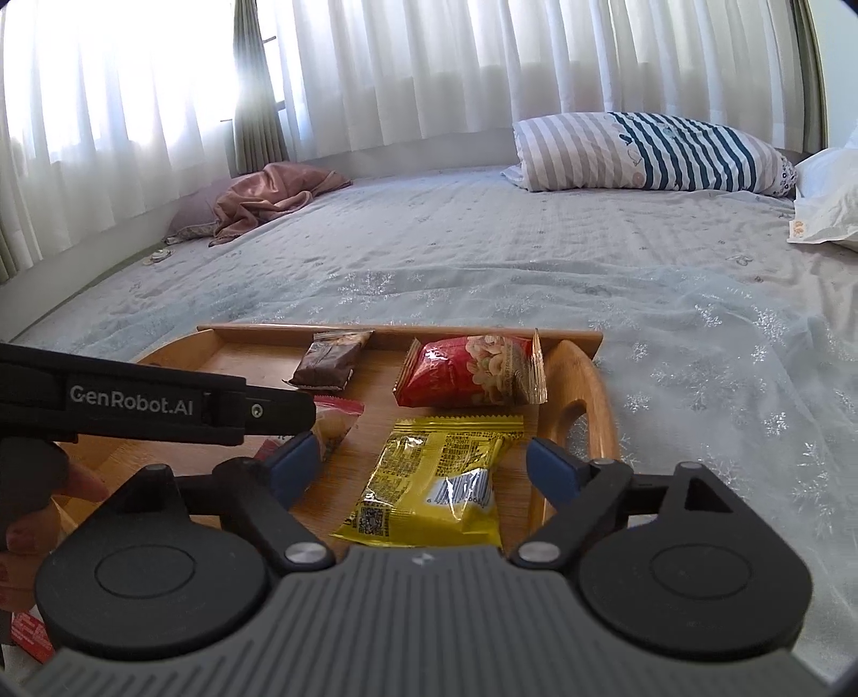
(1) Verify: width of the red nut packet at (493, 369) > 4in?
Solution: no
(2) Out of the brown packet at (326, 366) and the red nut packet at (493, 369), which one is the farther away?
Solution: brown packet
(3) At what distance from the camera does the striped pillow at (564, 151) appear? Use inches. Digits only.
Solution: 34.7
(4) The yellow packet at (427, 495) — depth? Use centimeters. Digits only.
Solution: 16.7
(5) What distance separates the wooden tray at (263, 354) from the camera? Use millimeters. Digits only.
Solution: 334
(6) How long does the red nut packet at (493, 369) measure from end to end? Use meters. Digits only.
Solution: 0.086
